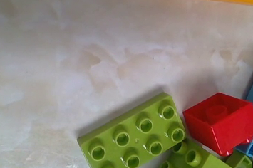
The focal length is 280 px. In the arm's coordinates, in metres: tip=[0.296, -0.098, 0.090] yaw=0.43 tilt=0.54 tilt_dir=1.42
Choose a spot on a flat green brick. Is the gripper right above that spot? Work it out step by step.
Flat green brick: pixel (131, 139)
Going straight down, the gripper lands at: (74, 101)
Error right in the picture ≈ 0.033 m
Error up in the picture ≈ -0.023 m
Picture right, in the arm's axes = (cos(yaw), sin(yaw)) = (cos(0.43), sin(0.43)) = (0.909, 0.417)
Picture up, in the arm's axes = (-sin(yaw), cos(yaw)) = (-0.417, 0.909)
Move = error right · picture right + error up · picture up = 0.033 · (0.909, 0.417) + (-0.023) · (-0.417, 0.909) = (0.040, -0.007) m
Target = tip + move = (0.296, -0.098) + (0.040, -0.007) = (0.336, -0.105) m
Length of the move = √(0.040² + (-0.007)²) = 0.041 m
Lined up (within 0.02 m)? 0.041 ≥ 0.02, so no
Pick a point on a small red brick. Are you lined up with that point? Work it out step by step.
Small red brick: pixel (221, 122)
Going straight down, the gripper lands at: (74, 101)
Error right in the picture ≈ 0.079 m
Error up in the picture ≈ -0.011 m
Picture right, in the arm's axes = (cos(yaw), sin(yaw)) = (cos(0.43), sin(0.43)) = (0.909, 0.417)
Picture up, in the arm's axes = (-sin(yaw), cos(yaw)) = (-0.417, 0.909)
Move = error right · picture right + error up · picture up = 0.079 · (0.909, 0.417) + (-0.011) · (-0.417, 0.909) = (0.076, 0.023) m
Target = tip + move = (0.296, -0.098) + (0.076, 0.023) = (0.372, -0.075) m
Length of the move = √(0.076² + 0.023²) = 0.079 m
Lined up (within 0.02 m)? 0.079 ≥ 0.02, so no
